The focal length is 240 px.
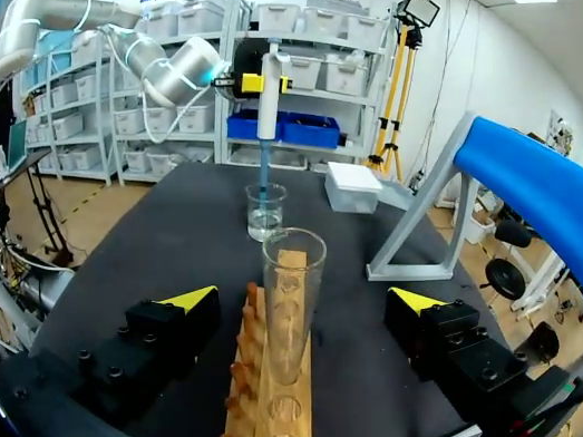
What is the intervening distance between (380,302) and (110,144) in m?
2.891

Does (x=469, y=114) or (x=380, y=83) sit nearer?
(x=469, y=114)

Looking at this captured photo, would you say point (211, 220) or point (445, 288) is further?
point (211, 220)

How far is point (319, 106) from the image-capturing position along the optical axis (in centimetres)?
204.0

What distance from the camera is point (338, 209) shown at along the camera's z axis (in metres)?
0.499

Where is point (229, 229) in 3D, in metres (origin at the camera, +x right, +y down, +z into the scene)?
(-0.113, 0.020, 0.417)

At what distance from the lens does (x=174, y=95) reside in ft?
1.363

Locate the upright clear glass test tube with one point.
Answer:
(290, 303)

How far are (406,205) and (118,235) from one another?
2.018 ft

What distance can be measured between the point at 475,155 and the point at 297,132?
5.059ft

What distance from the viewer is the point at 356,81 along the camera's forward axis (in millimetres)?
1413

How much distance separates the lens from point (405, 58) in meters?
1.625

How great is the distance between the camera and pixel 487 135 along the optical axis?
172 mm

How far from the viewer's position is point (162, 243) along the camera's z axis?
36.1 centimetres

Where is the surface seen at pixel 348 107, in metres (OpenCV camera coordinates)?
(0.532, -1.053, 2.015)

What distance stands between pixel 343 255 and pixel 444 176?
208mm

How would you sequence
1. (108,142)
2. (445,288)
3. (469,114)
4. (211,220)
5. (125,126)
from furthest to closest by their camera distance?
(108,142)
(125,126)
(211,220)
(445,288)
(469,114)

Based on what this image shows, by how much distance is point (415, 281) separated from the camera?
0.337 metres
